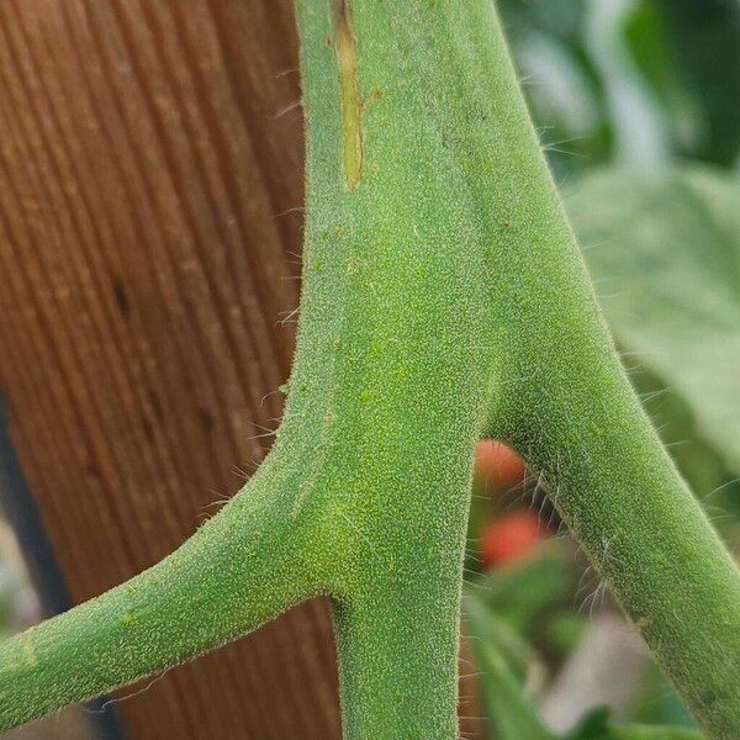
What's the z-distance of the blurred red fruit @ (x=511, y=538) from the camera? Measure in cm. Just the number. 72.6
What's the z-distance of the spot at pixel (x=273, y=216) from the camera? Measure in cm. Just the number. 41.0
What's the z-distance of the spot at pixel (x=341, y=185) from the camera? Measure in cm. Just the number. 36.6
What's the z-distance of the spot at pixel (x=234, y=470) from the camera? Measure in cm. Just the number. 41.5
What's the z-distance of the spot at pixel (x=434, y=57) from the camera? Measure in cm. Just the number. 37.0
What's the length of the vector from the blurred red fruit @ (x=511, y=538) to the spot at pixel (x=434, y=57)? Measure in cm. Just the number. 39.3
